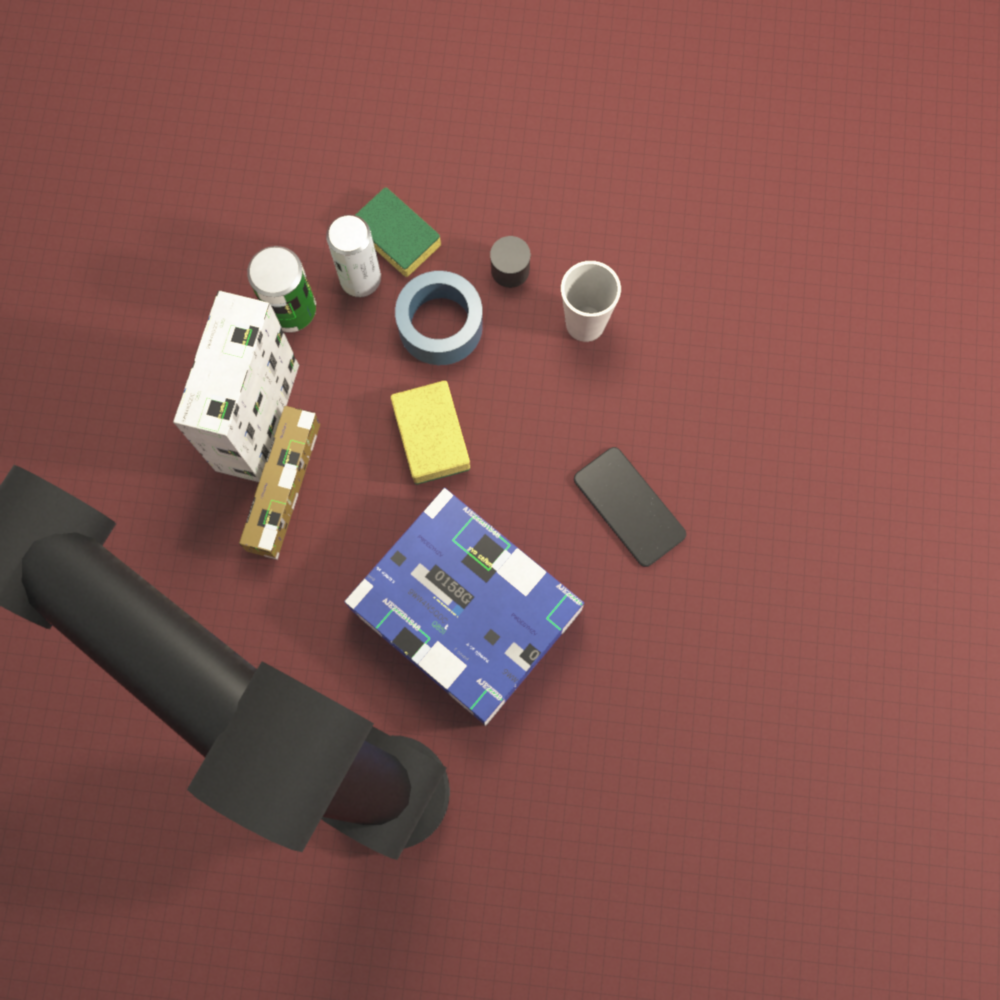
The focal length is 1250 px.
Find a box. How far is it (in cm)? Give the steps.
Position in the image: (464, 605)
Endpoints: (395, 544), (535, 664)
Span in the image = √((535 − 395)² + (664 − 544)²) = 184 px
Physical span ≈ 21.6 cm
Distance = focal length × physical span ÷ span in the image = 1250 × 21.6 ÷ 184 = 146.7 cm
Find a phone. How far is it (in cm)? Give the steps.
Position in the image: (630, 506)
Endpoints: (593, 460), (667, 552)
Span in the image = √((667 − 593)² + (552 − 460)²) = 118 px
Physical span ≈ 14.6 cm
Distance = focal length × physical span ÷ span in the image = 1250 × 14.6 ÷ 118 = 154.7 cm
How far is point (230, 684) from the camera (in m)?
0.94
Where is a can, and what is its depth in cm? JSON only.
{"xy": [282, 287], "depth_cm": 149.6}
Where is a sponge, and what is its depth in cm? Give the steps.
Position in the image: (398, 232)
Endpoints: (368, 203), (424, 259)
Span in the image = √((424 − 368)² + (259 − 203)²) = 79 px
Physical span ≈ 10.7 cm
Distance = focal length × physical span ÷ span in the image = 1250 × 10.7 ÷ 79 = 169.3 cm
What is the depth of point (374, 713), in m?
1.50
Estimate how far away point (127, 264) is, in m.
1.64
